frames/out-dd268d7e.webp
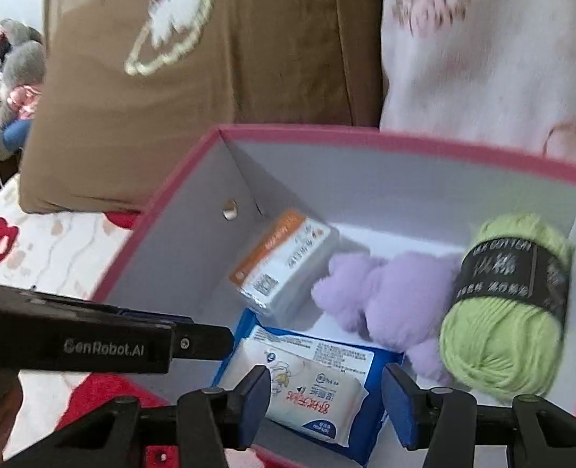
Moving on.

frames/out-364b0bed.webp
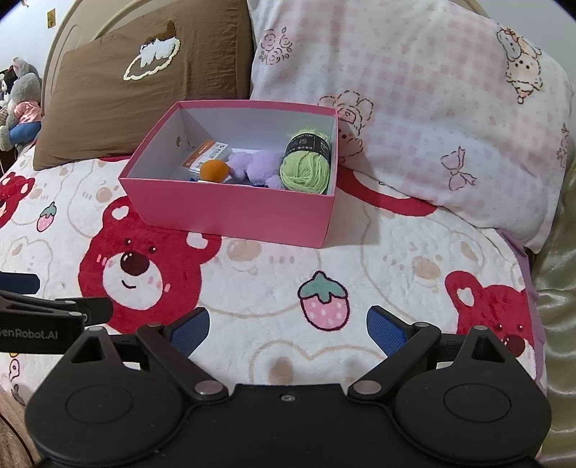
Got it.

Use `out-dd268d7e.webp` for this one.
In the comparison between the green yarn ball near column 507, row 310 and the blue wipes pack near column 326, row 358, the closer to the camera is the green yarn ball.
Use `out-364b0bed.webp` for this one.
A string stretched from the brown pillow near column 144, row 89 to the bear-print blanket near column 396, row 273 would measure 559 millimetres.
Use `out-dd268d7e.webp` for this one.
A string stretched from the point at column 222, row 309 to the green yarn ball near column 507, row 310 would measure 231 millimetres.
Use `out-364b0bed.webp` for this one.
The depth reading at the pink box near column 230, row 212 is 332 millimetres.
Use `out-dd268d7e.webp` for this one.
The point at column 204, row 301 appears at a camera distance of 342 millimetres.
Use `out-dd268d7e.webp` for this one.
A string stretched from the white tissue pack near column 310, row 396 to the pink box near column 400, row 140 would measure 169 millimetres.
